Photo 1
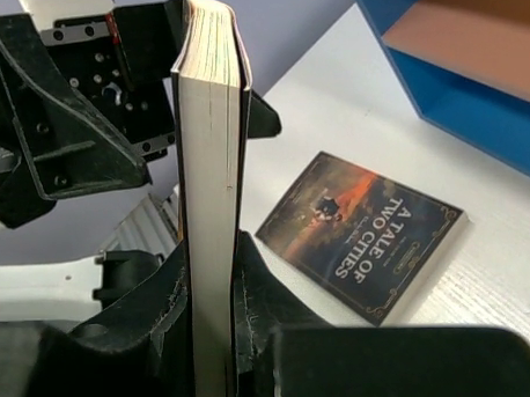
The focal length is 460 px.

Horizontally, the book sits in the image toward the right.
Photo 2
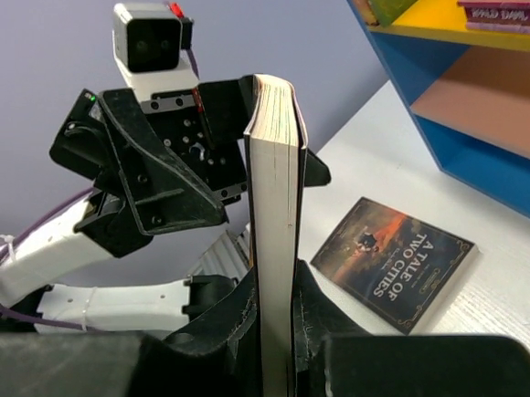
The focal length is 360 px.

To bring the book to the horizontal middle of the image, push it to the left.
